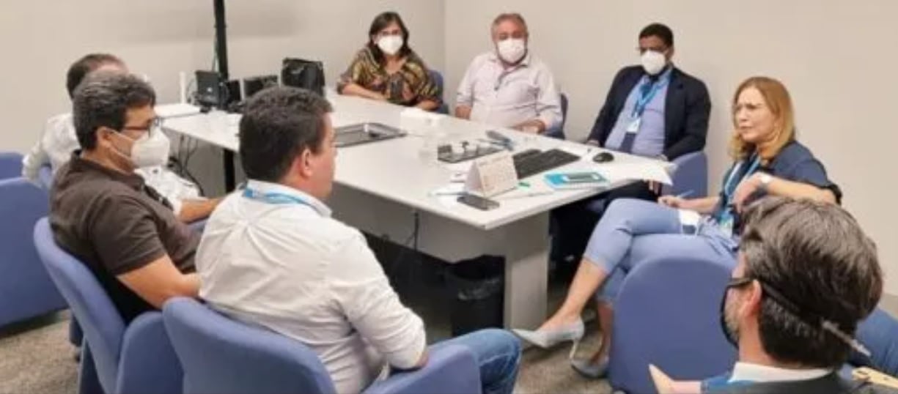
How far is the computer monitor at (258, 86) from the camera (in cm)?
423.8
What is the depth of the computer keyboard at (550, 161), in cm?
321.9
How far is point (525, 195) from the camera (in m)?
2.840
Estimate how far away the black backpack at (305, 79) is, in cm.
437.9
